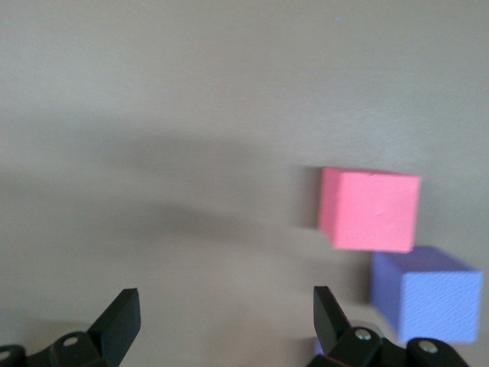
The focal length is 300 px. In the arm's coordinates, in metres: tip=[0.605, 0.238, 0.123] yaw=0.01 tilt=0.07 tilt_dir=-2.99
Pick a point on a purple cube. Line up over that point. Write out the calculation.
Purple cube: at (427, 293)
Spot straight below the gripper: (242, 229)
Gap right in the picture ≈ 0.155 m
Gap up in the picture ≈ -0.041 m
Picture right, in the arm's axes = (cos(yaw), sin(yaw)) = (cos(0.01), sin(0.01)) = (1.000, 0.010)
Picture up, in the arm's axes = (-sin(yaw), cos(yaw)) = (-0.010, 1.000)
Move = gap right × picture right + gap up × picture up = 0.155 × (1.000, 0.010) + (-0.041) × (-0.010, 1.000) = (0.155, -0.039) m
New position = tip + move = (0.605, 0.238) + (0.155, -0.039) = (0.760, 0.199) m
Distance to move = √(0.155² + (-0.039)²) = 0.160 m
Lined up before the move (within 0.02 m)? 0.160 ≥ 0.02, so no
